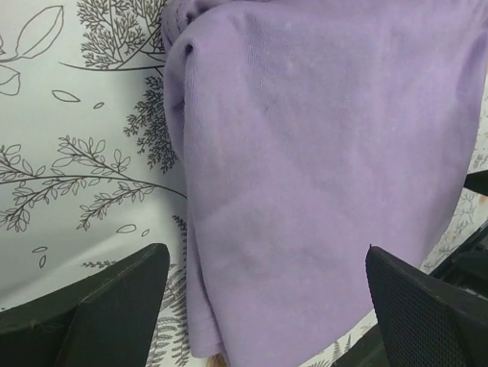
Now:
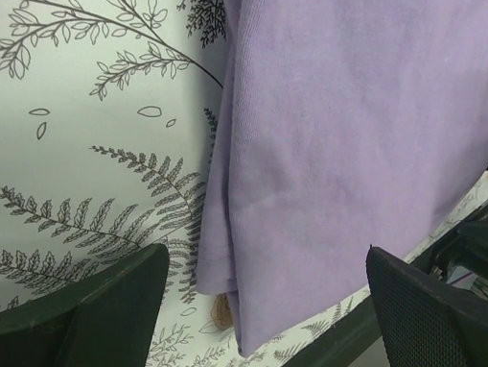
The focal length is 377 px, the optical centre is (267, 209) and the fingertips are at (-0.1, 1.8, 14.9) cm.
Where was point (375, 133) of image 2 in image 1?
[333, 204]
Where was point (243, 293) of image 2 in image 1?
[230, 354]
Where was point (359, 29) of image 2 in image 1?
[296, 134]
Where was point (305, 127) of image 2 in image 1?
[261, 218]
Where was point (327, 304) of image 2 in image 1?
[318, 348]
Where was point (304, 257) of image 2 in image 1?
[284, 316]
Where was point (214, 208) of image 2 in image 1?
[193, 291]
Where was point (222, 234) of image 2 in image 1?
[205, 309]
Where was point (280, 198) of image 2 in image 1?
[251, 274]
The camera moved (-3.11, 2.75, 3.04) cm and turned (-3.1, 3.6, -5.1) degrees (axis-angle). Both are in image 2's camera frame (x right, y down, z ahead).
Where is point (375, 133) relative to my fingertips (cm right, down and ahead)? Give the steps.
Match in image 1: (333, 204)
Lens distortion: small
Without the rotation = (333, 204) rotated by (3.1, -3.6, 5.1) degrees = (310, 189)
Shift in x = 310 − 375 = -65 px
Pixels from centre = 310 − 267 = 43 px
Depth = (focal length × move right − pixels from centre × move ahead) / shift = (377 × (-3.11) − 43 × 3.04) / (-65) = (-1172.47 − 130.72) / (-65) = -1303.19 / (-65) = 20.0 cm
Right of the camera = (x − centre x) × depth / focal length = (375 − 267) × 20.0 / 377 = 5.7 cm
Down from the camera = (y − centre y) × depth / focal length = (133 − 209) × 20.0 / 377 = -4.0 cm
Offset = (right, down, depth) − fingertips = (5.7, -4.0, 20.0) − (-0.1, 1.8, 14.9) = (5.8, -5.8, 5.1) cm
Is that point where the fingertips would close? no
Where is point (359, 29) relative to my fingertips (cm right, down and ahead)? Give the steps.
Match in image 1: (296, 134)
Lens distortion: small
Without the rotation = (296, 134) rotated by (3.1, -3.6, 5.1) degrees = (280, 115)
Shift in y = 115 − 29 = 86 px
Pixels from centre = 115 − 209 = -94 px
Depth = (focal length × move down − pixels from centre × move ahead) / shift = (377 × 2.75 − (-94) × 3.04) / 86 = (1036.75 − (-285.76)) / 86 = 1322.51 / 86 = 15.4 cm
Right of the camera = (x − centre x) × depth / focal length = (359 − 267) × 15.4 / 377 = 3.8 cm
Down from the camera = (y − centre y) × depth / focal length = (29 − 209) × 15.4 / 377 = -7.4 cm
Offset = (right, down, depth) − fingertips = (3.8, -7.4, 15.4) − (-0.1, 1.8, 14.9) = (3.9, -9.2, 0.5) cm
Is that point where the fingertips would close? no
